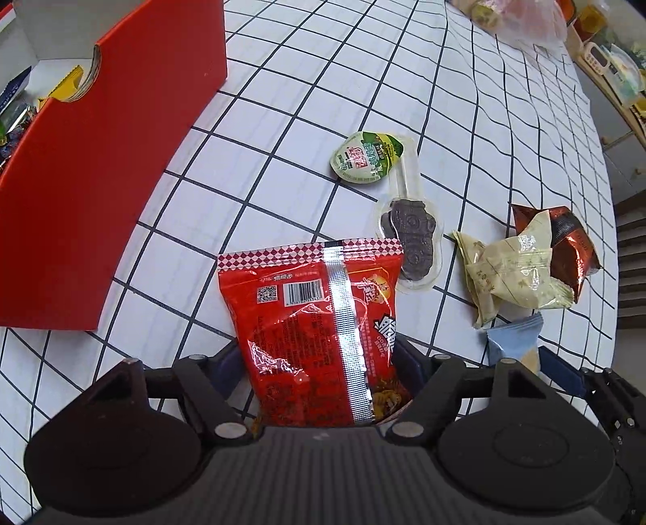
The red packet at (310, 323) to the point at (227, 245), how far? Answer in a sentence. The segment joining the red packet at (310, 323) and the point at (227, 245) has a length of 2.9 inches.
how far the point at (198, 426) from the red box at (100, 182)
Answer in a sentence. The direct distance between the point at (198, 426) and the red box at (100, 182) works out to 4.7 inches.
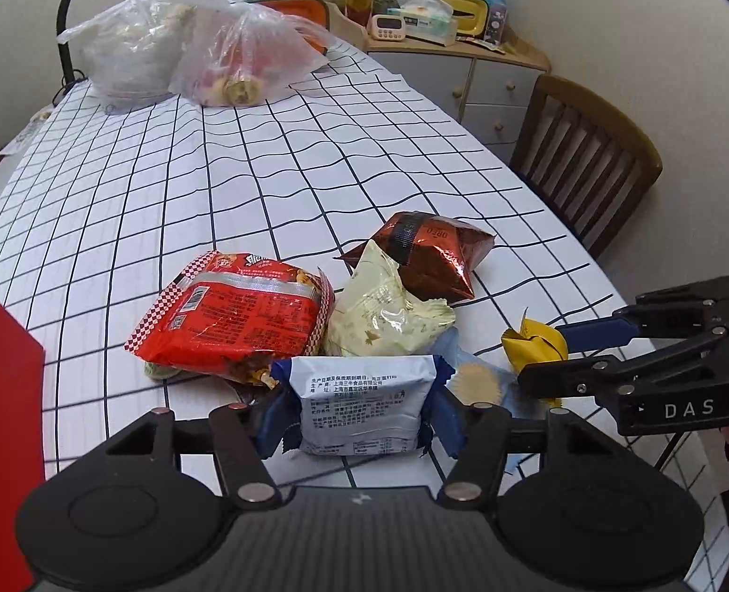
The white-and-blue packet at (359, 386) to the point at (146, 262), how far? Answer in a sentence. The segment joining the white-and-blue packet at (359, 386) and the point at (146, 262) has a length of 8.6 inches.
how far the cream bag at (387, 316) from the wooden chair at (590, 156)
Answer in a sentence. The direct distance between the cream bag at (387, 316) and the wooden chair at (590, 156) works out to 36.4 inches.
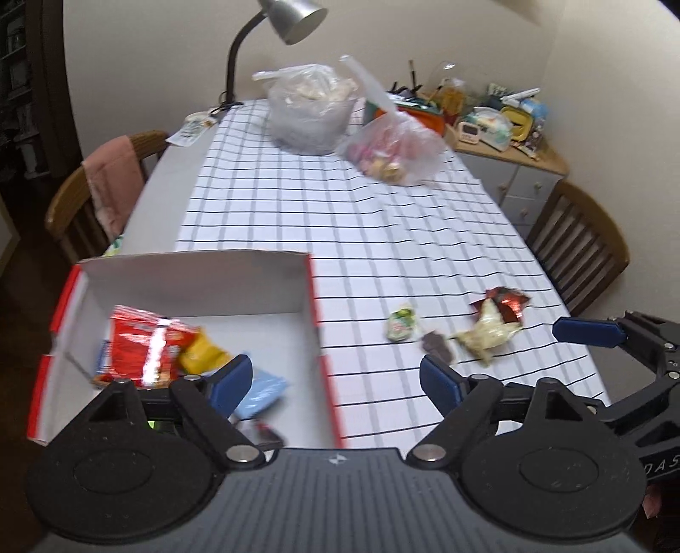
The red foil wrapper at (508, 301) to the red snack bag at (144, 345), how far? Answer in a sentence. The segment joining the red foil wrapper at (508, 301) and the red snack bag at (144, 345) has a length of 17.8 inches.
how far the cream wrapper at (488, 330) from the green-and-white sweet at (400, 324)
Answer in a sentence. The direct distance between the cream wrapper at (488, 330) and the green-and-white sweet at (400, 324) works out to 4.7 inches.
